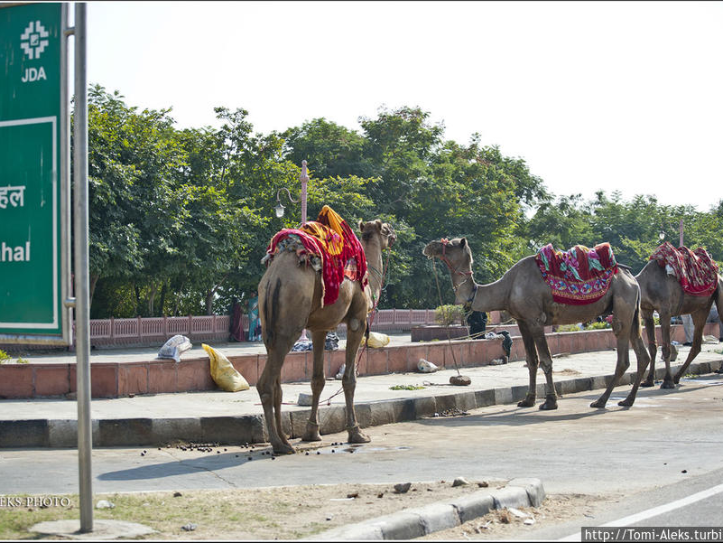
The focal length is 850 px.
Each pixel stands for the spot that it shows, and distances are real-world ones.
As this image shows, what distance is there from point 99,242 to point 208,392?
15414 mm

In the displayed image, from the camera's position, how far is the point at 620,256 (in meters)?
68.3

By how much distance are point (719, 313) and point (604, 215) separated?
57.4 metres

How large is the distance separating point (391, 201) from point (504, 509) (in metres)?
39.8

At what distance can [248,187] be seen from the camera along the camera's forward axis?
36.8 meters

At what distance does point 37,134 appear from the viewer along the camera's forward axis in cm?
569

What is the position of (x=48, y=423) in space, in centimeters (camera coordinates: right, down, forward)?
(-357, 173, 969)

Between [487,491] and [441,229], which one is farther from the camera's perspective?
[441,229]

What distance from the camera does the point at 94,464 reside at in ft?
27.9

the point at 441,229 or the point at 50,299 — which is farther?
the point at 441,229

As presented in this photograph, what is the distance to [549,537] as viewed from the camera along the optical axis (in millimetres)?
5845

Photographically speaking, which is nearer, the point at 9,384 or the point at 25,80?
the point at 25,80

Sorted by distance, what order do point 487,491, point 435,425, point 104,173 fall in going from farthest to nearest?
point 104,173 > point 435,425 > point 487,491

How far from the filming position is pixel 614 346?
86.8 ft

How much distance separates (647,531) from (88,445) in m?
3.78

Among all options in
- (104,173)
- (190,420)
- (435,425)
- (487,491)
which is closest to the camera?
(487,491)

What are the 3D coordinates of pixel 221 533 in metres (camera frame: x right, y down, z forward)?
(-0.92, 1.72, 5.59)

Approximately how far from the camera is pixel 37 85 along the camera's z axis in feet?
18.7

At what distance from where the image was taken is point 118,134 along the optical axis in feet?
99.2

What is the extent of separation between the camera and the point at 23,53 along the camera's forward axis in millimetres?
5763

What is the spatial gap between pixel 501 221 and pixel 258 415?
3969cm

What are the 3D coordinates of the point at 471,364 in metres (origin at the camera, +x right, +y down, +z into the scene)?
(2.52, 2.13, 19.54)

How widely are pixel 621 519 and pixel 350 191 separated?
1385 inches
